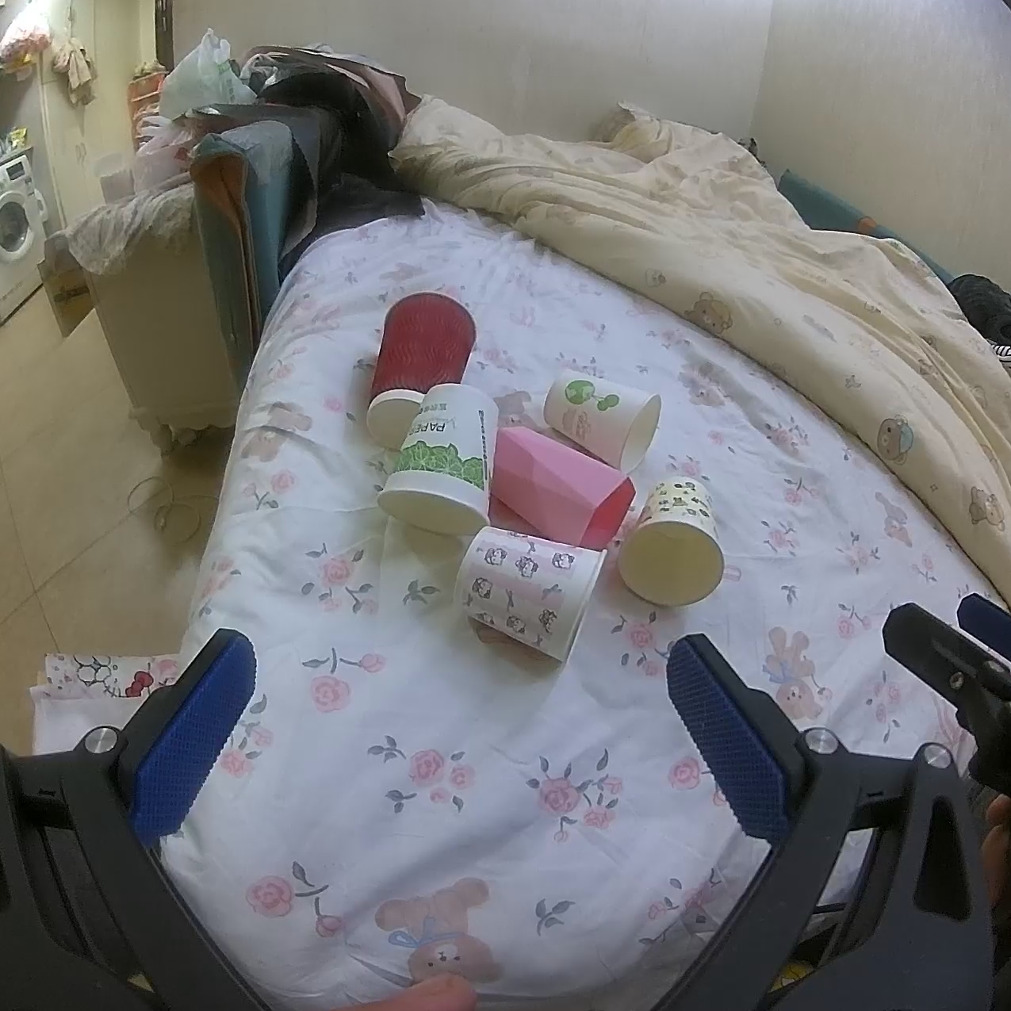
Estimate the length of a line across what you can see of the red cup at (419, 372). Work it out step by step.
Physical span ≈ 7.0 cm
Edge pixels: (376, 363), (461, 381)
Span in pixels = √((461 − 376)² + (381 − 363)²) = 87 px
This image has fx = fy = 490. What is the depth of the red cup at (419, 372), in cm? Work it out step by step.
Distance = focal length × physical span / span in pixels = 490 × 7.0 / 87 = 39.4 cm
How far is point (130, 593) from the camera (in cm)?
77.1
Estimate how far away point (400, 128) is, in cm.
94.0
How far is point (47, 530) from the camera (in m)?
0.830
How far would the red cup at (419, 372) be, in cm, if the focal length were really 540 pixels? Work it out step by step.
Distance = focal length × physical span / span in pixels = 540 × 7.0 / 87 = 43.4 cm
